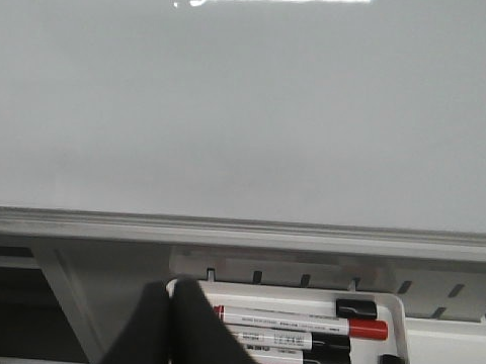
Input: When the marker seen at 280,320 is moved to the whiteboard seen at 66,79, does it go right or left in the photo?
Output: left
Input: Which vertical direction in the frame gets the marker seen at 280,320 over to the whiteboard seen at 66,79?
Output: up
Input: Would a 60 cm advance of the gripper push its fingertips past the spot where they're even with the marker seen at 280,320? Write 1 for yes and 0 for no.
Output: 1
